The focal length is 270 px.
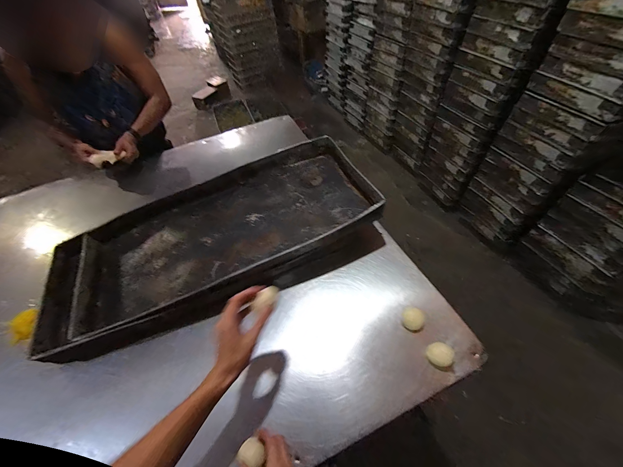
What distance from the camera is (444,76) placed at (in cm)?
146.3

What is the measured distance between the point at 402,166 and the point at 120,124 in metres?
1.826

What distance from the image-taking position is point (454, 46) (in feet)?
4.491

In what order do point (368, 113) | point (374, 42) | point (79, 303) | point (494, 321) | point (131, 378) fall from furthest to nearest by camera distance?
point (368, 113), point (374, 42), point (494, 321), point (79, 303), point (131, 378)

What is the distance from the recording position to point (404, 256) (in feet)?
2.413

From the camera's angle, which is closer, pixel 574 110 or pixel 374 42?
pixel 574 110

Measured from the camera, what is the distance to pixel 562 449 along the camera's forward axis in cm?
103.3

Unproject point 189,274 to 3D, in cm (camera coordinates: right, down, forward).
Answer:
(-32.5, 10.8, 71.0)

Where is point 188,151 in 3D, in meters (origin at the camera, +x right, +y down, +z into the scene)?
(-0.502, -0.337, 1.093)

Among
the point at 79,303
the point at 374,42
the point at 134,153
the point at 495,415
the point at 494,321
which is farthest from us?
the point at 374,42

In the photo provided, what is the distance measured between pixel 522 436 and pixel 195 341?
1.328 meters

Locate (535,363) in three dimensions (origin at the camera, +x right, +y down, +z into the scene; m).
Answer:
(1.124, 0.654, 1.345)

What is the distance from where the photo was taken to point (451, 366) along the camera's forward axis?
55.6cm

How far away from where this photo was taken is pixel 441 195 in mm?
1757

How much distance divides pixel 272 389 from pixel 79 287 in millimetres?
548

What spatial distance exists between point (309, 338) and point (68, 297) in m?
0.596

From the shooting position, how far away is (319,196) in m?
0.804

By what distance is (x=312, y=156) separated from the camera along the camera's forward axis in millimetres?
900

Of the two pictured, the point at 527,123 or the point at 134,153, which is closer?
the point at 134,153

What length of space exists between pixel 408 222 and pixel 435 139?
560 millimetres

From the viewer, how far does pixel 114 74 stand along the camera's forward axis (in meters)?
0.974

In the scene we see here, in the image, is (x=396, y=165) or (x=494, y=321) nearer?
(x=494, y=321)

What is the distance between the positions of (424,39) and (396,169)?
33.65 inches
